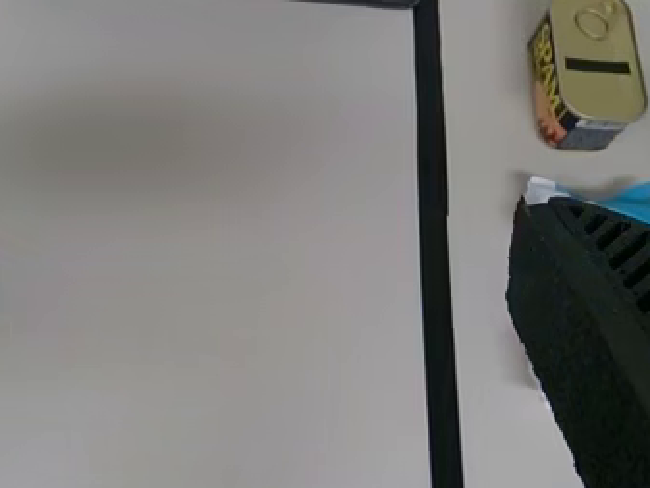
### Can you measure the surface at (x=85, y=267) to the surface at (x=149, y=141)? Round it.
Around 9cm.

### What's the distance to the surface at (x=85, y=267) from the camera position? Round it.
Its depth is about 44cm.

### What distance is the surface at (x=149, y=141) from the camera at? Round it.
It's 47cm away.

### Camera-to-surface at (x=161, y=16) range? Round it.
Its depth is about 50cm.

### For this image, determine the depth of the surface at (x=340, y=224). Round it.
It's about 47cm away.

